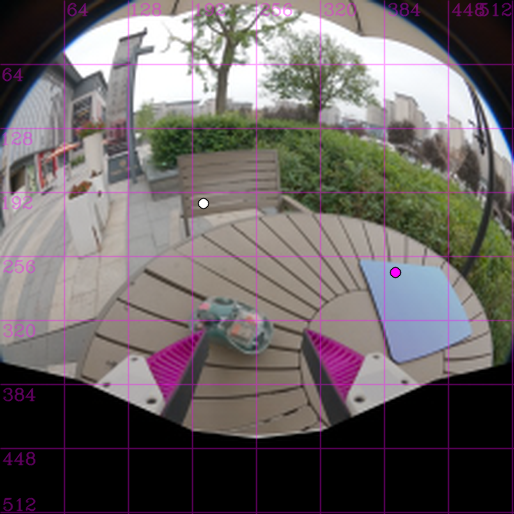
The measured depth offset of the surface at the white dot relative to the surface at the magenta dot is 525 mm.
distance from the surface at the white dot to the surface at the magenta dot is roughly 777 mm
